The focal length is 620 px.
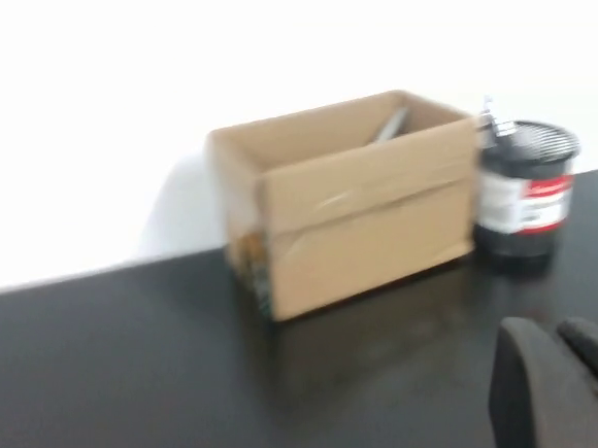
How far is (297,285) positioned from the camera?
488 mm

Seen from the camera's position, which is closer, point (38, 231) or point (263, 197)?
point (263, 197)

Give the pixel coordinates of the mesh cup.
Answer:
(525, 190)

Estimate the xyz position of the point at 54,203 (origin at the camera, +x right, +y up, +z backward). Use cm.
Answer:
(-21.6, 1.8, -55.8)

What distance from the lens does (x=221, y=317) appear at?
1.705ft

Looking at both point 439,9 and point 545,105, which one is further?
point 545,105

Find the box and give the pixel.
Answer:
(361, 219)

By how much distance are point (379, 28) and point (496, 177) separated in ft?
0.590

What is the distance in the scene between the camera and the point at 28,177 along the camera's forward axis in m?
0.543

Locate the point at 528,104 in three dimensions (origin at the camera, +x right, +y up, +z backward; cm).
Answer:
(25.2, 13.2, -69.4)

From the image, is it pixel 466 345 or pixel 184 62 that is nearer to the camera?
pixel 466 345

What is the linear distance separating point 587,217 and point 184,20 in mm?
443

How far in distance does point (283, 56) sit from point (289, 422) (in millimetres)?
328

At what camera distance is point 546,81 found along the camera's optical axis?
691 millimetres

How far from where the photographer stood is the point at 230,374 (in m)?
0.458

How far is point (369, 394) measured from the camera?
434mm

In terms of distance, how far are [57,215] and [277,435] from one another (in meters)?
0.294

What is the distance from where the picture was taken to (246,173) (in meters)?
0.454

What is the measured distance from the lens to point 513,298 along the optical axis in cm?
52.8
